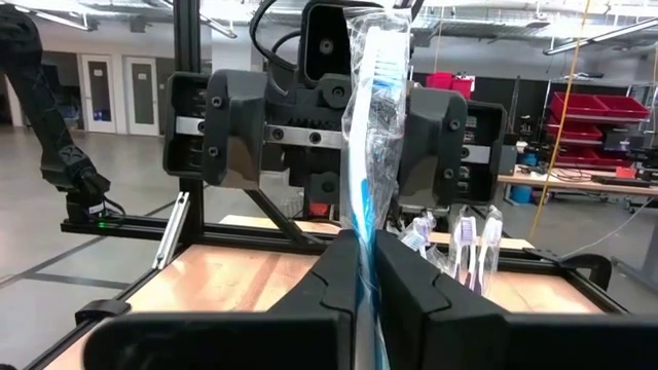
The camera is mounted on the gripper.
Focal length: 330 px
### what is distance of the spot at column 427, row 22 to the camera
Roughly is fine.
14ft.

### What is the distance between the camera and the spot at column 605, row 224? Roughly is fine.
11ft.

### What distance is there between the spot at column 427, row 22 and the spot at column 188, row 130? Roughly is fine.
16ft.

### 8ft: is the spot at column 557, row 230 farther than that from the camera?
Yes.

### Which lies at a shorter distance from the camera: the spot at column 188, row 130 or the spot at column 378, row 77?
The spot at column 378, row 77.

